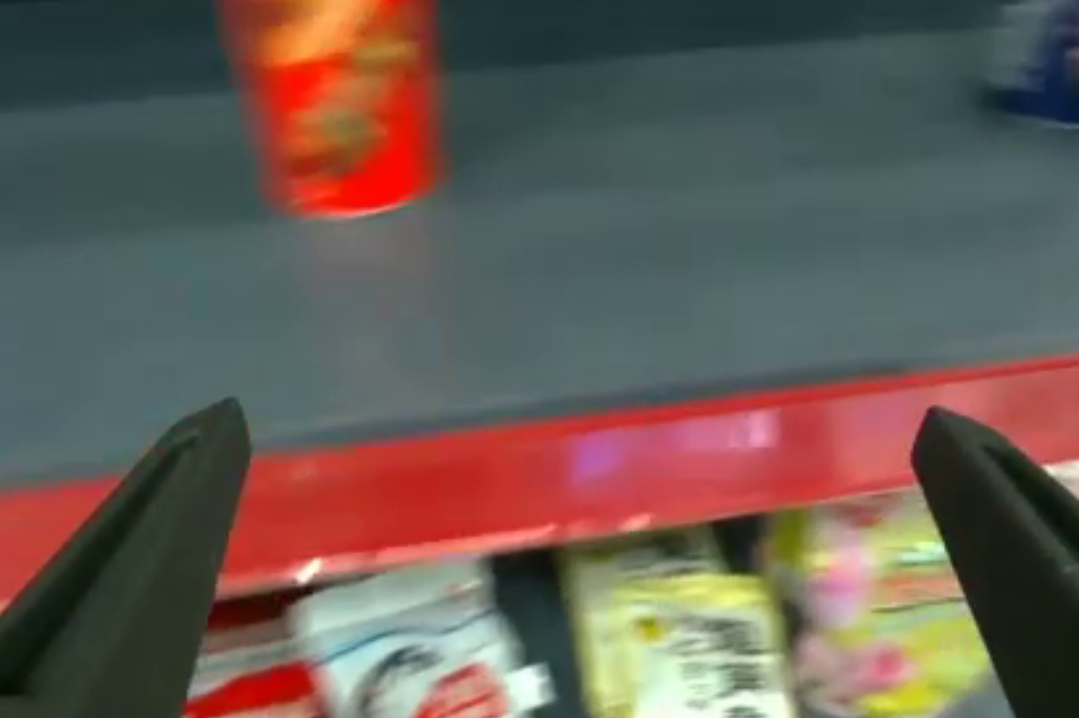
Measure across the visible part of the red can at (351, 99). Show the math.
Actual size ≈ 7.5 cm
Edges: (248, 99), (435, 99)
Size in the image = 435 - 248 = 187 px
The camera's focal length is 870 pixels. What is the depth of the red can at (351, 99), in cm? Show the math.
Depth = focal length · actual size / size in the image = 870 · 7.5 / 187 = 34.9 cm
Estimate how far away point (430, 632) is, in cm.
64.6
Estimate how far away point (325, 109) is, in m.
0.333
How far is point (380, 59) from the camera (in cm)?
32.5
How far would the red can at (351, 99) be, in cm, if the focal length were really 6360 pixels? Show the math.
Depth = focal length · actual size / size in the image = 6360 · 7.5 / 187 = 255.1 cm
